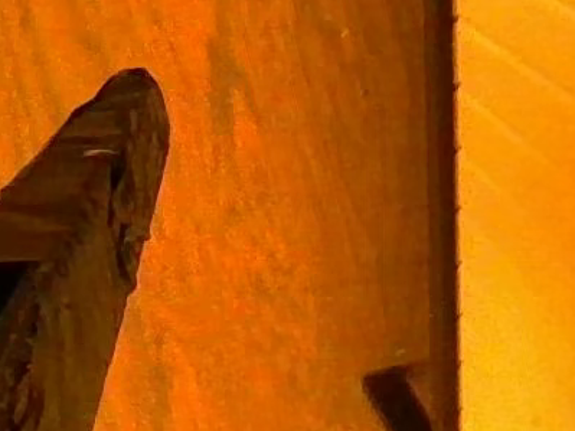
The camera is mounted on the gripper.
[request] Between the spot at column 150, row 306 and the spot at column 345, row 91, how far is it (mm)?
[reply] 124 millimetres.
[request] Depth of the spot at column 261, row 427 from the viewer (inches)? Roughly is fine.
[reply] 18 inches.
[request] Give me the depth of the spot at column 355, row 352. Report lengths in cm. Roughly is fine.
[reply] 46 centimetres.
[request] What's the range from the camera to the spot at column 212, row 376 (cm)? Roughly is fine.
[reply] 44 centimetres.
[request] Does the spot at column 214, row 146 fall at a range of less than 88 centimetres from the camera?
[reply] Yes.
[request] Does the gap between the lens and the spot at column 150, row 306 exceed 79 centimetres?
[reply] No.
